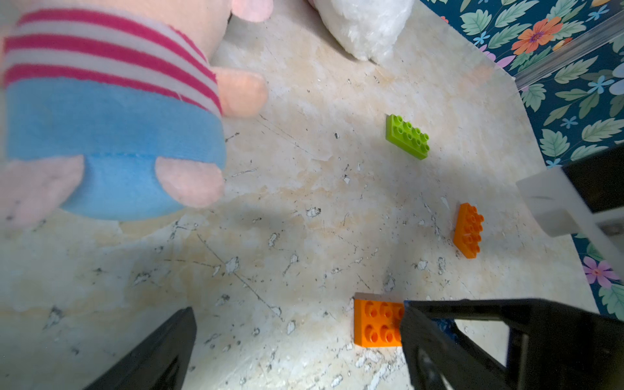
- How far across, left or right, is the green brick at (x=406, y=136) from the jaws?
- right 12.8 cm
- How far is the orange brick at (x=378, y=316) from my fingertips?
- 11.0 cm
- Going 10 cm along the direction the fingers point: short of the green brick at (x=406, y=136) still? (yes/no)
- yes
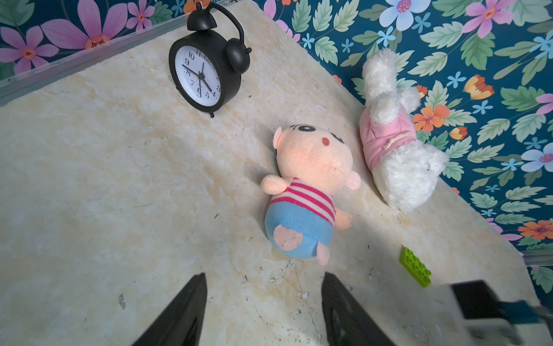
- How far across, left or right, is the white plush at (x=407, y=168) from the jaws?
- right 24.0 cm
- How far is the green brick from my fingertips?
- 38.6 cm
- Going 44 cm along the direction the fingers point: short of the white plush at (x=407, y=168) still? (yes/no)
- no
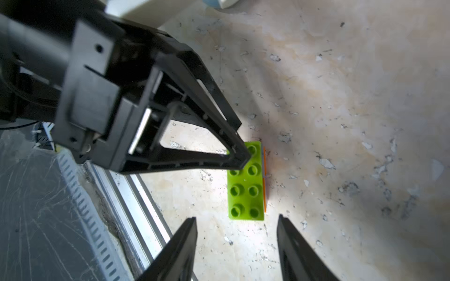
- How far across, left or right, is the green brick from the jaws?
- right 1.3 cm
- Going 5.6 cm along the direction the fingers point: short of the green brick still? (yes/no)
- no
